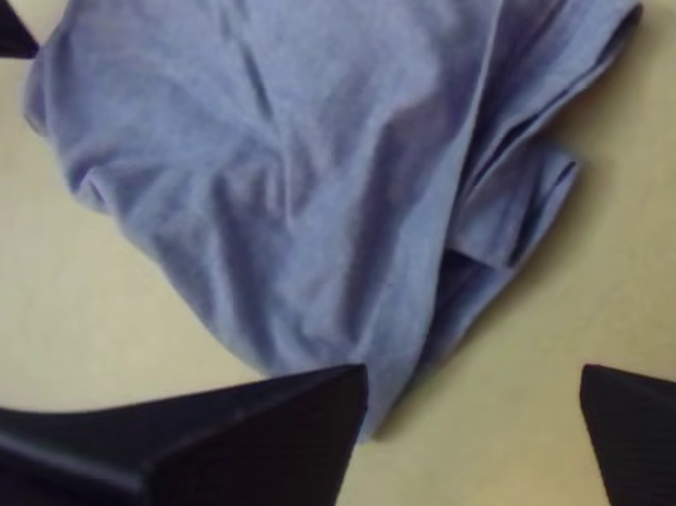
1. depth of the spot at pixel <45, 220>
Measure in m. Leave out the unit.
0.323
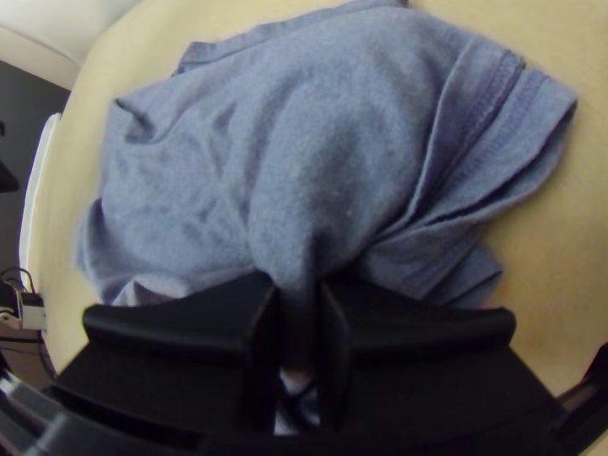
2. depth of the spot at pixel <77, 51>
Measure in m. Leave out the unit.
0.636
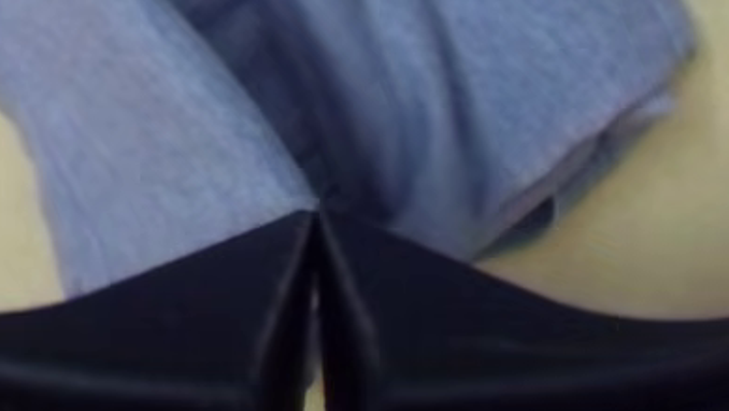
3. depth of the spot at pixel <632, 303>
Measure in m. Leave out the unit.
0.219
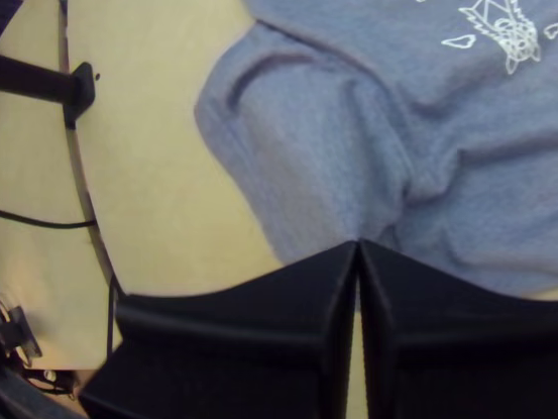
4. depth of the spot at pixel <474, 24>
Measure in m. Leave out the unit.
0.166
